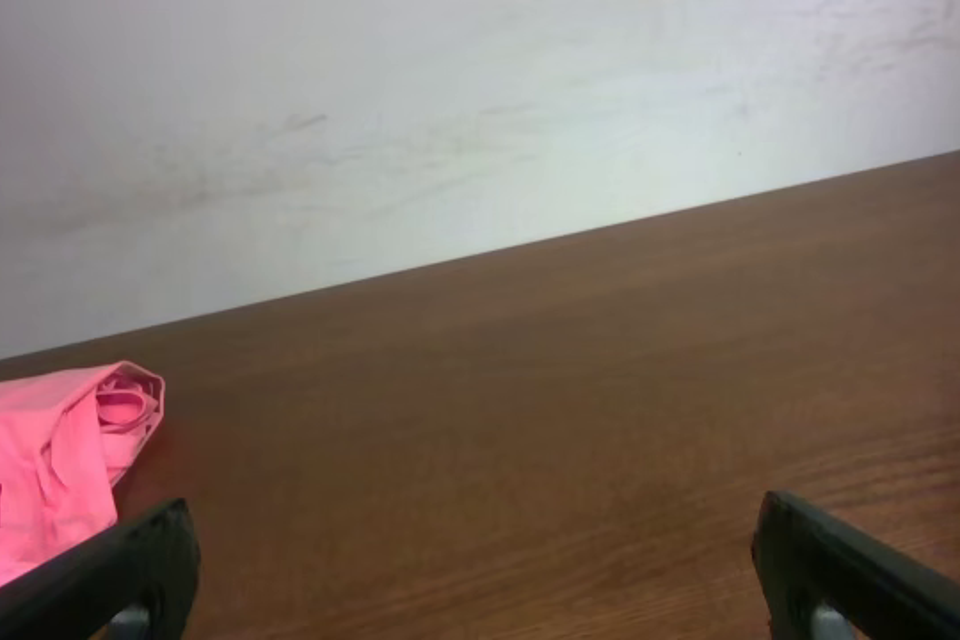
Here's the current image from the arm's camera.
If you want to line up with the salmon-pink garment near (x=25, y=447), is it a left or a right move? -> Left
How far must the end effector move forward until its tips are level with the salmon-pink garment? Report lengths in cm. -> 21.3 cm
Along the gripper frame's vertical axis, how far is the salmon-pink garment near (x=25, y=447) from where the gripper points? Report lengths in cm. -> 15.4 cm down
